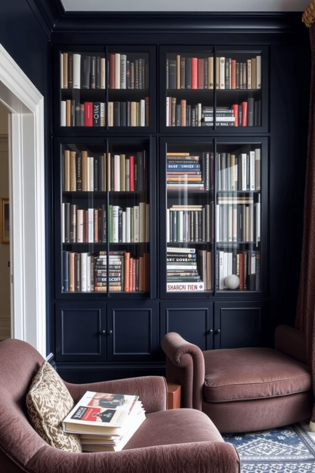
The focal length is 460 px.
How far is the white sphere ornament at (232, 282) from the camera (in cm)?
371.7
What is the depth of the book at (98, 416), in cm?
192.4
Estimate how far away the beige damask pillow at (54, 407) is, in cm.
178.7
